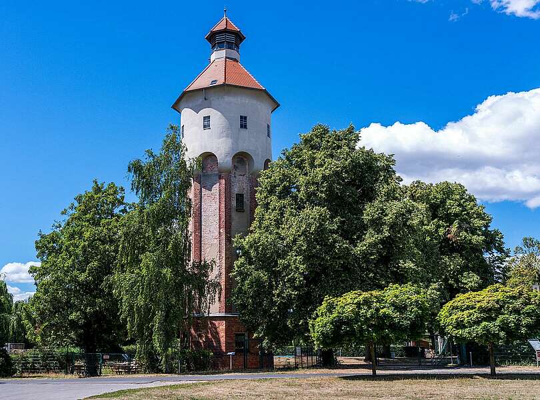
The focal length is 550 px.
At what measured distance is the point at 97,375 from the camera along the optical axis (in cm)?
3484

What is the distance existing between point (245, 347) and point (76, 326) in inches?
469

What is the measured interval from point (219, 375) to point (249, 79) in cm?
2397

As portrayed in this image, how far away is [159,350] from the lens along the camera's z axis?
31.3m

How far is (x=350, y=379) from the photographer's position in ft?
83.3

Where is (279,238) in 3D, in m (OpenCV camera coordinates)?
(0.59, 2.35, 33.69)

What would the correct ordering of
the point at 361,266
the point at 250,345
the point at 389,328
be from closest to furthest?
1. the point at 389,328
2. the point at 361,266
3. the point at 250,345

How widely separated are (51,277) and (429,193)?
29.9m

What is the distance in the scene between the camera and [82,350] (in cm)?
4125

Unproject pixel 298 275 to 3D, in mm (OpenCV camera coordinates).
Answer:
(1642, 4386, 31844)

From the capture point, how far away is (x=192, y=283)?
34.2m

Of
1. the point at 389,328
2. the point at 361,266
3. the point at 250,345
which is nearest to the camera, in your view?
the point at 389,328

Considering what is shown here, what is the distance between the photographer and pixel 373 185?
35.3 m

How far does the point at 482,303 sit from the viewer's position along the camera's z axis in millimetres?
25297

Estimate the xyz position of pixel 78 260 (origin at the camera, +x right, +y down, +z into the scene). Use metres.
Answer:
(-13.74, 4.32, 39.38)

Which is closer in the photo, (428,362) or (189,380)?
(189,380)

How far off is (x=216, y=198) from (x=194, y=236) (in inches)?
126

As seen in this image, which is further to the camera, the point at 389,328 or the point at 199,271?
the point at 199,271

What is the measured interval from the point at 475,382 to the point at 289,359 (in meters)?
23.6

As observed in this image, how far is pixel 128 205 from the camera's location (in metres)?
44.6

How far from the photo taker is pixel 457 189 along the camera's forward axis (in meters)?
44.8

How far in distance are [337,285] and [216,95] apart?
18373 mm
